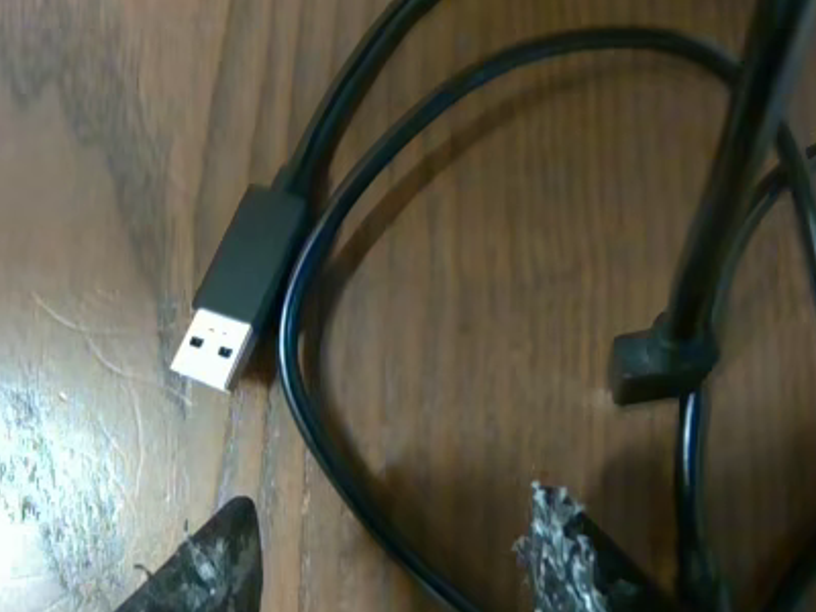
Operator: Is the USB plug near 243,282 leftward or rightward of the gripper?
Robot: Left.
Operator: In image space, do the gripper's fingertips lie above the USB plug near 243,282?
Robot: No.
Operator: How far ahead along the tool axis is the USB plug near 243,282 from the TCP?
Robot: Roughly 4.4 cm.
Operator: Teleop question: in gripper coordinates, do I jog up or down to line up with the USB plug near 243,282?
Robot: Up.
